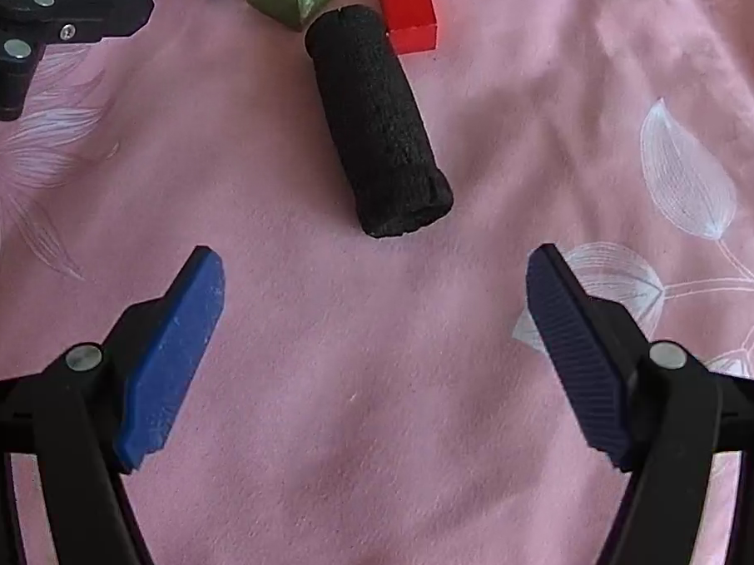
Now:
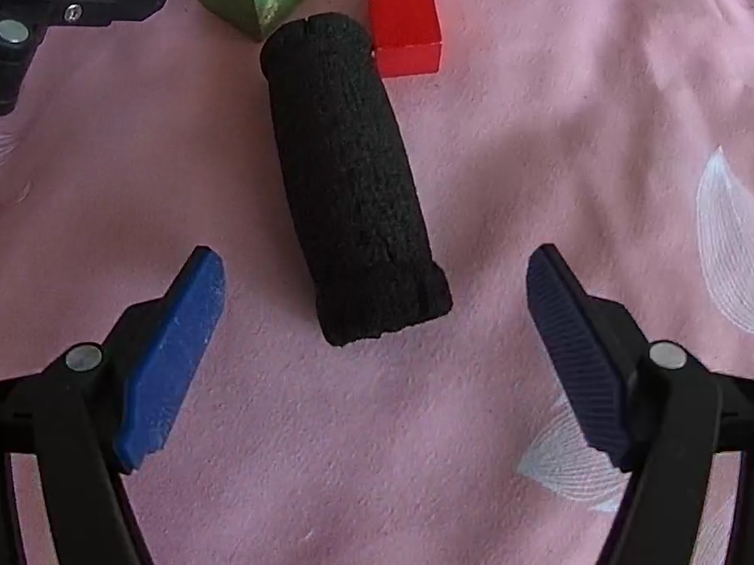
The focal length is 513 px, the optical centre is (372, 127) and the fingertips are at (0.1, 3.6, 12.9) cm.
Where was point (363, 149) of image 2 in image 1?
[385, 92]
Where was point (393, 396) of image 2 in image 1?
[413, 278]
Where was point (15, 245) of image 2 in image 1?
[106, 191]
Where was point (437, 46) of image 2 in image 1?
[434, 28]
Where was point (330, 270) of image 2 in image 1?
[366, 175]
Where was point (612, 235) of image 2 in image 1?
[572, 159]
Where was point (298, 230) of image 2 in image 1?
[340, 155]
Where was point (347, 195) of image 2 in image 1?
[376, 122]
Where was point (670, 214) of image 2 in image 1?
[617, 145]
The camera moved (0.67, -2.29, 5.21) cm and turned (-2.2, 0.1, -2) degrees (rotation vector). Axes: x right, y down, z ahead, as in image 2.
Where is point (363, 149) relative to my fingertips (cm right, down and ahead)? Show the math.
Same point in image 1: (385, 92)
Lens distortion: small
Without the rotation = (385, 92) rotated by (2.2, -0.1, 2) degrees = (386, 73)
Disparity in y = 73 - 149 = -76 px
Pixels from centre = 73 - 127 = -54 px
Depth = (focal length * move down - pixels from centre * move ahead) / disparity = (513 * (-2.29) - (-54) * 5.21) / (-76) = (-1174.77 - (-281.34)) / (-76) = -893.43 / (-76) = 11.8 cm
Right of the camera = (x - centre x) * depth / focal length = (363 - 372) * 11.8 / 513 = -0.2 cm
Down from the camera = (y - centre y) * depth / focal length = (149 - 127) * 11.8 / 513 = 0.5 cm
From the fingertips = (right, down, depth) - fingertips = (-0.2, 0.5, 11.8) - (0.1, 3.6, 12.9) = (-0.3, -3.1, -1.1) cm
Between the fingers? no
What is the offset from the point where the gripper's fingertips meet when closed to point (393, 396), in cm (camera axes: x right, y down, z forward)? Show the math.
Same point in image 1: (413, 278)
Lens distortion: too large to triangulate
Depth ≈ 11.6 cm
Right of the camera ≈ 0.5 cm
Down from the camera ≈ 6.8 cm
From the fingertips = (right, down, depth) - fingertips = (0.5, 6.8, 11.6) - (0.1, 3.6, 12.9) = (0.4, 3.2, -1.3) cm
Between the fingers? no
